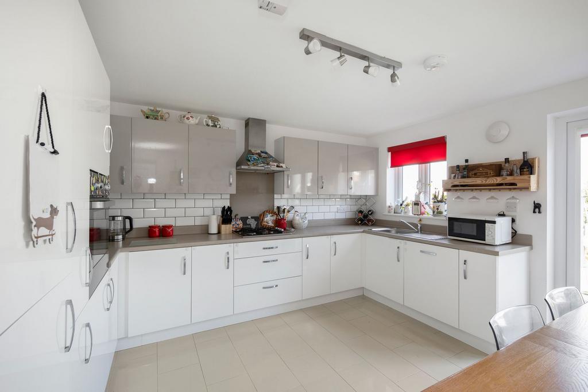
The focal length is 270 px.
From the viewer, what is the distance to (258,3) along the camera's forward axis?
1437mm

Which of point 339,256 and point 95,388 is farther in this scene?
point 339,256

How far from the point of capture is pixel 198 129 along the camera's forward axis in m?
3.03

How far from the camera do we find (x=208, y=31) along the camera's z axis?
5.51 ft

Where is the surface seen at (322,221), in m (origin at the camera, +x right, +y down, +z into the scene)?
(0.45, 0.39, 4.19)

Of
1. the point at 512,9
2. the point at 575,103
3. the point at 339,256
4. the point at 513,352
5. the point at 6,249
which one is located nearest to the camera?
the point at 6,249

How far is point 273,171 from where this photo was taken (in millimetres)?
3670

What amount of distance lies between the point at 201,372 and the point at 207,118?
253 cm

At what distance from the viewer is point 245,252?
2.96 m

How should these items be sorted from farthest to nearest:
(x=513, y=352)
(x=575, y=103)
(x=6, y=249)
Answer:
(x=575, y=103) > (x=513, y=352) > (x=6, y=249)

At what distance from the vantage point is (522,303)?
2.55 m

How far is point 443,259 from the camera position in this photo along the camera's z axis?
107 inches

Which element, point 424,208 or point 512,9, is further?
point 424,208

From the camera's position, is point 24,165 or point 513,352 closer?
point 24,165

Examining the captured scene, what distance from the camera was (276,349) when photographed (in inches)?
96.9

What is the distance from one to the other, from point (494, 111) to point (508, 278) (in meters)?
1.71

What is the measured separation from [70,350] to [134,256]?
1520 mm

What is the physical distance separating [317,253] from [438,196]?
1.78 metres

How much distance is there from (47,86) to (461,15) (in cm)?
194

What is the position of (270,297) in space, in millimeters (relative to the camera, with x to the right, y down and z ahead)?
(-271, 1156, 3098)

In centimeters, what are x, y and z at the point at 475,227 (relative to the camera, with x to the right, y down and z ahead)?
(178, 31, 267)

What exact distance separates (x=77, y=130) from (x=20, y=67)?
1.76 ft

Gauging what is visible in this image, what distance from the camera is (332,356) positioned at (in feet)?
7.73
